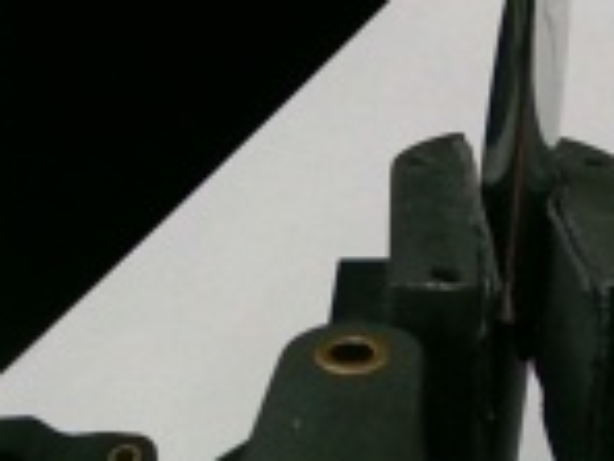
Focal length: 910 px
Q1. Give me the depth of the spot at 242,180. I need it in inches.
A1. From the lens, the spot at 242,180 is about 19.5 in away.

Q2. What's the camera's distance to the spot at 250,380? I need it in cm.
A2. The camera is separated from the spot at 250,380 by 36.2 cm.

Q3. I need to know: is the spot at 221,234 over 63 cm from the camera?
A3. No

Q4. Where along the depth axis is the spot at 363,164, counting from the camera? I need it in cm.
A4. The spot at 363,164 has a depth from the camera of 43.3 cm.

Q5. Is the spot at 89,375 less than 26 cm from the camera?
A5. No

